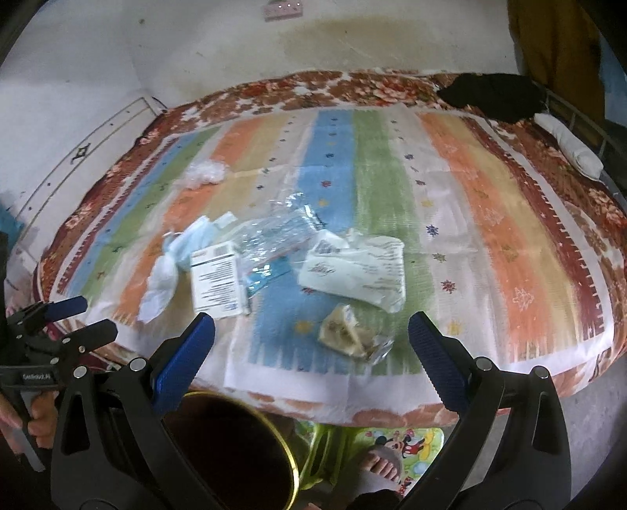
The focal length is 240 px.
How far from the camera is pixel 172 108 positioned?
1.111 meters

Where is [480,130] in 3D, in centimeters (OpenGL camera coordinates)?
(56.9, 39.4, -58.8)

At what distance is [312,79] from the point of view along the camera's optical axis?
3.011 ft

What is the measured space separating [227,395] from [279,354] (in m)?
0.109

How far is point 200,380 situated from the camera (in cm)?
26.7

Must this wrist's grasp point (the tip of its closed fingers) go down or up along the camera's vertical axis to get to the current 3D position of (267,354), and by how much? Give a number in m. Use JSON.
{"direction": "down", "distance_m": 0.091}

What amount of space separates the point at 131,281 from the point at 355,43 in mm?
1229

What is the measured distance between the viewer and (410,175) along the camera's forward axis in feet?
1.499

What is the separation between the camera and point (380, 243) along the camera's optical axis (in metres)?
0.267

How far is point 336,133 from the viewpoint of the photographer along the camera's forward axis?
61.5 centimetres

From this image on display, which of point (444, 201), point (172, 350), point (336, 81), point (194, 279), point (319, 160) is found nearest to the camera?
point (172, 350)

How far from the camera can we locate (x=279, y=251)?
0.334m

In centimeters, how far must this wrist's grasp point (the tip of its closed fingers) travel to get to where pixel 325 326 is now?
13.7

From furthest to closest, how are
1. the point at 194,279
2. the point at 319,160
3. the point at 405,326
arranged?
the point at 319,160
the point at 194,279
the point at 405,326

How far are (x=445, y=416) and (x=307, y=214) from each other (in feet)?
1.141

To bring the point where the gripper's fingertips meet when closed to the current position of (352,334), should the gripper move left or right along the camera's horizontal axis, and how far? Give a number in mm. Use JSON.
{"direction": "right", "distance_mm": 42}

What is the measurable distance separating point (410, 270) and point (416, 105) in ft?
2.420

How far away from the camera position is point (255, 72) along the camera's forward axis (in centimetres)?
97.5

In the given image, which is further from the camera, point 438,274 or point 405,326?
point 438,274

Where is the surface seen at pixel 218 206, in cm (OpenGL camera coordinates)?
(-19.7, 9.0, -48.4)

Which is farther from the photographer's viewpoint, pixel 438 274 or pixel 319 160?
pixel 319 160

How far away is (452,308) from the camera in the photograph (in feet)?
0.877

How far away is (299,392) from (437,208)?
36.8cm

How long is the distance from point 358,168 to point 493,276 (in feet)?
1.128

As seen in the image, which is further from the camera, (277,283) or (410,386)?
(277,283)

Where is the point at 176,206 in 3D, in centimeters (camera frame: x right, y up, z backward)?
(-32.3, 10.0, -51.2)

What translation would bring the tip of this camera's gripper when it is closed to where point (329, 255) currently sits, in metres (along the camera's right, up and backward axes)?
(0.021, 0.028, -0.150)
